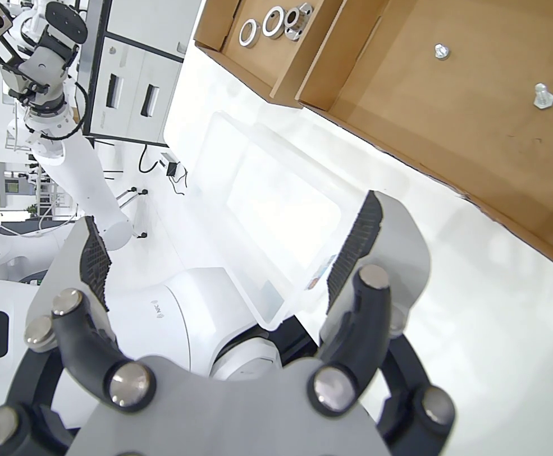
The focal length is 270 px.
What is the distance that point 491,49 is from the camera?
261 millimetres

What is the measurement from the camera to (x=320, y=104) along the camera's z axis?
0.366 m

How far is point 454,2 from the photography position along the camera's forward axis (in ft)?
0.904

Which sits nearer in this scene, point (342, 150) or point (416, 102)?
point (416, 102)

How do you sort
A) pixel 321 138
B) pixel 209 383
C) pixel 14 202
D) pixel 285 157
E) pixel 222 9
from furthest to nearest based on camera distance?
1. pixel 14 202
2. pixel 222 9
3. pixel 285 157
4. pixel 321 138
5. pixel 209 383

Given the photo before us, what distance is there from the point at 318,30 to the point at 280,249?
33.0cm

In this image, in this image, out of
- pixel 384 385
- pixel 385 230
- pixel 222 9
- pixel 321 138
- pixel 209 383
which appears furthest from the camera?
pixel 222 9

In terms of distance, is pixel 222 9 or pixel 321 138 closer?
pixel 321 138

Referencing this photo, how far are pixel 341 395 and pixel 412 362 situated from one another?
1.44 inches

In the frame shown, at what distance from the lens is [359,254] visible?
0.090 metres

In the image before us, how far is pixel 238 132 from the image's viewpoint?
1.535ft

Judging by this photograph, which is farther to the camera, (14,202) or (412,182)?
(14,202)

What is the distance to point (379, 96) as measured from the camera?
0.339 meters

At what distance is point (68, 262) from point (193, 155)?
2.083 feet

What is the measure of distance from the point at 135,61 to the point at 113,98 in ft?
0.479

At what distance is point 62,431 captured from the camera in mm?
61

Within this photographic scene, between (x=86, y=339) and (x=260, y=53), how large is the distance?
0.550 meters

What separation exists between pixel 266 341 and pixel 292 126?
40.4cm

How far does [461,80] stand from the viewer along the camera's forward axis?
28.2cm

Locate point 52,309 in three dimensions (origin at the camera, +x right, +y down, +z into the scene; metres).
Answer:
(-0.063, 0.024, 0.068)

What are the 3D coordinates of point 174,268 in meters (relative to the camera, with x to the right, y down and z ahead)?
(-1.020, 0.408, 2.559)

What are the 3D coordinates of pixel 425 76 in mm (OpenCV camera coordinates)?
(166, -169, 304)

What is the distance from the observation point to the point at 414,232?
0.291 ft
